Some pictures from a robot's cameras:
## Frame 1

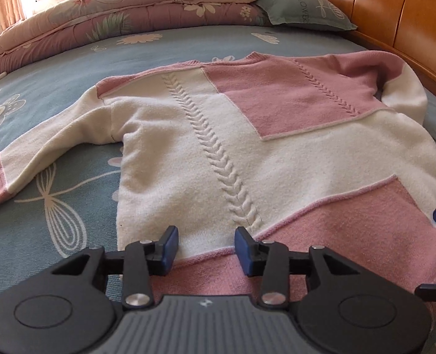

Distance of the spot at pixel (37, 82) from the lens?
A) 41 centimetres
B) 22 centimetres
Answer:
A)
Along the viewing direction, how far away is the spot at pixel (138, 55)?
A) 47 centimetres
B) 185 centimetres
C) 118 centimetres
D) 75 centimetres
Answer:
A)
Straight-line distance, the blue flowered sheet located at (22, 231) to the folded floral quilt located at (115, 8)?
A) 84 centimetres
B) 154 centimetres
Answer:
A)
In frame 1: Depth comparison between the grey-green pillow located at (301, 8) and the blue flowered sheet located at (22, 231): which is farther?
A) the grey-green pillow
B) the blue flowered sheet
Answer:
A)
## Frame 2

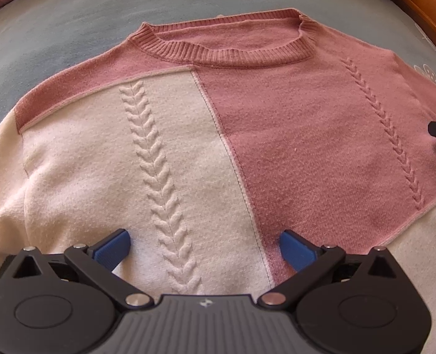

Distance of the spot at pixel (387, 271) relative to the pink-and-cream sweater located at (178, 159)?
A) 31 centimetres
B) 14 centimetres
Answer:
B)
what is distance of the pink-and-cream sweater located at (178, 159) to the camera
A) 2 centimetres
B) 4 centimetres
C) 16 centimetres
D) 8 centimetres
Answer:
C)
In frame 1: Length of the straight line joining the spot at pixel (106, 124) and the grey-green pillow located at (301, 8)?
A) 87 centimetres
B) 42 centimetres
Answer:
A)
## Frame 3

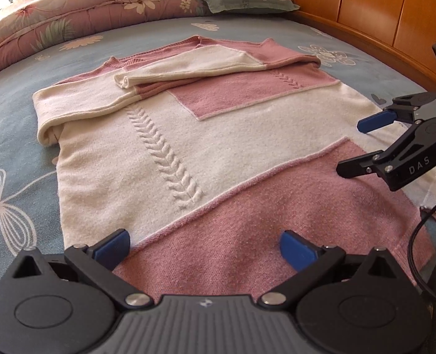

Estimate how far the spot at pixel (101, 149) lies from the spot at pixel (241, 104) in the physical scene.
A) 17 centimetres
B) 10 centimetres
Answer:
A)
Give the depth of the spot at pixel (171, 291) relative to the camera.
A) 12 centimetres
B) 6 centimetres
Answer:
A)
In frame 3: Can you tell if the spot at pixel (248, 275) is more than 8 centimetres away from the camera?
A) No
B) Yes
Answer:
B)
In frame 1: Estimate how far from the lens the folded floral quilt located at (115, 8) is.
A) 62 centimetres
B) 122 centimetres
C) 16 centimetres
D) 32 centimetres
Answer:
A)
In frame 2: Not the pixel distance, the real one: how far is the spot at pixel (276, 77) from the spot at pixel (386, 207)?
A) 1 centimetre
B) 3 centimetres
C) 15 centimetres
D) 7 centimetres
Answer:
C)
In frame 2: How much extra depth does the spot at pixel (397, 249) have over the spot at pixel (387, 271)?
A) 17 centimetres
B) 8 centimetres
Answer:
B)
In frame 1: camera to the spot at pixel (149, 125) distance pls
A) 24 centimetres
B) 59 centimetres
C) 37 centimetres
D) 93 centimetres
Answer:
A)
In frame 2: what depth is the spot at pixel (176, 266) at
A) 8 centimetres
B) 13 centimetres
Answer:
B)
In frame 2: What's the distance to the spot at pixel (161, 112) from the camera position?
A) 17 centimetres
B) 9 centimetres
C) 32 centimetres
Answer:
A)
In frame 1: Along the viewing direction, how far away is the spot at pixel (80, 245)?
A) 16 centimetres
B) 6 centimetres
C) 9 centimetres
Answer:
A)
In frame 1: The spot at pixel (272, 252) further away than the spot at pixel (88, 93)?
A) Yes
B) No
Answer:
B)
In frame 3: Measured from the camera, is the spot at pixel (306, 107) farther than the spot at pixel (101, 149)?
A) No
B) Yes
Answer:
B)
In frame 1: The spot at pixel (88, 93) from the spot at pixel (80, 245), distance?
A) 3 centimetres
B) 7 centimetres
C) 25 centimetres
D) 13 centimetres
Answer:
C)
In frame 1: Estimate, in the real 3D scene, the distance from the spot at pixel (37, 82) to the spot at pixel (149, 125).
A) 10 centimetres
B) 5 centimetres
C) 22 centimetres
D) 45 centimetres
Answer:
D)
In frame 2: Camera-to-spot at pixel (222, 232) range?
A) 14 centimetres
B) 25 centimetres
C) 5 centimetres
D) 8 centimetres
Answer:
A)
